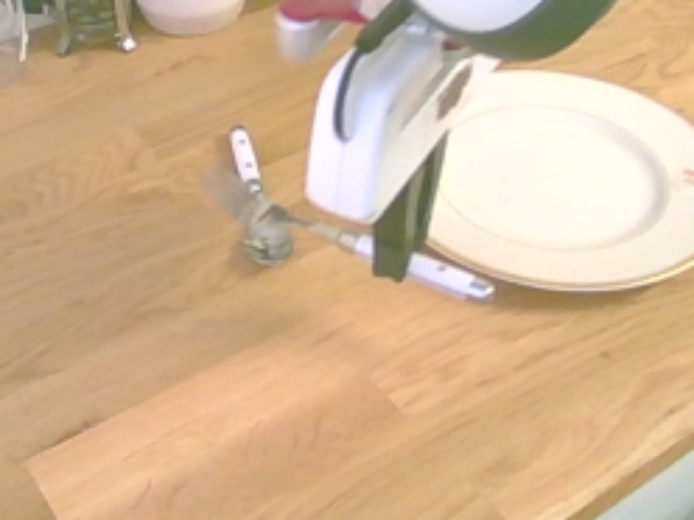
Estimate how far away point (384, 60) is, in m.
0.511
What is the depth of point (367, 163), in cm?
49.9
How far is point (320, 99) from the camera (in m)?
0.501
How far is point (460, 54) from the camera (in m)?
0.541
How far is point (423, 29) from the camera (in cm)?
51.6
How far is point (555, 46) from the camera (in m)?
0.382
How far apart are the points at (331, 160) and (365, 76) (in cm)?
4.2
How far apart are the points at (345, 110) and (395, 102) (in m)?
0.027
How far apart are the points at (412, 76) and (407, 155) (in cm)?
4.7
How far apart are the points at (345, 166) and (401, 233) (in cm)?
12.6
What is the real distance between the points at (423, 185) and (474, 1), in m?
0.253
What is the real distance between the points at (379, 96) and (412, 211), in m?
0.134
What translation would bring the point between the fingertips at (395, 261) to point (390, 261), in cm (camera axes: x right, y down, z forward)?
-0.5, -0.1, -1.3
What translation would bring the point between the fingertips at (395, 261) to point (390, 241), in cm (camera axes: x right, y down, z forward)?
-0.6, -1.4, -2.5
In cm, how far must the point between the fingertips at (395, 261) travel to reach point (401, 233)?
4.0
